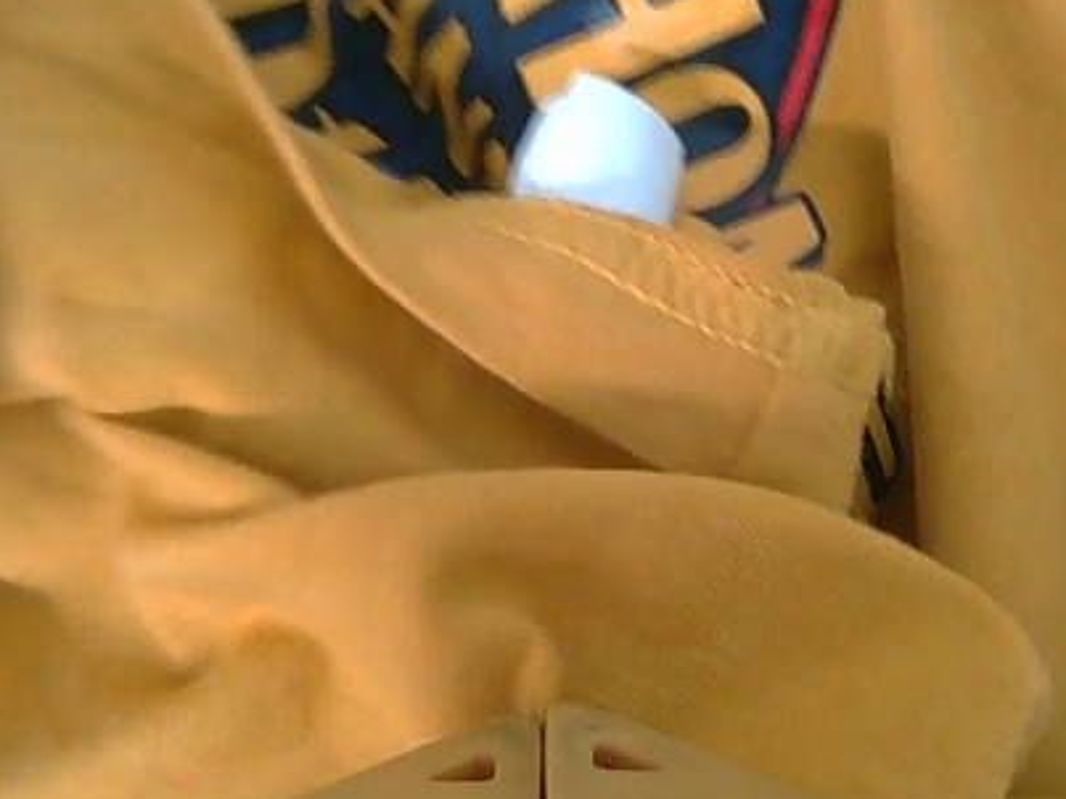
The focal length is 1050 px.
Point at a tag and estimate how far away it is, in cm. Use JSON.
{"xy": [596, 149], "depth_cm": 11.9}
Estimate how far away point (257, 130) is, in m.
0.121
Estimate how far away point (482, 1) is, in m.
0.139
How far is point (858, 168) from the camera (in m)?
0.134
